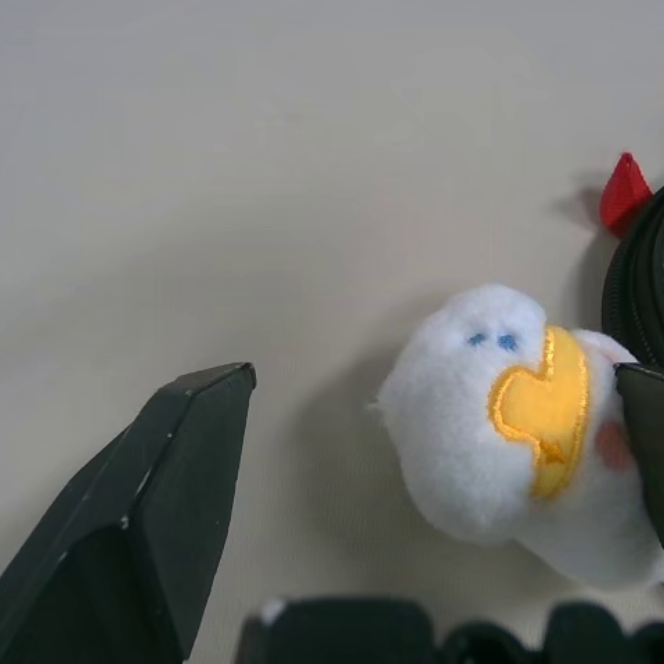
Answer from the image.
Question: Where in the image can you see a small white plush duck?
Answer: (522,429)

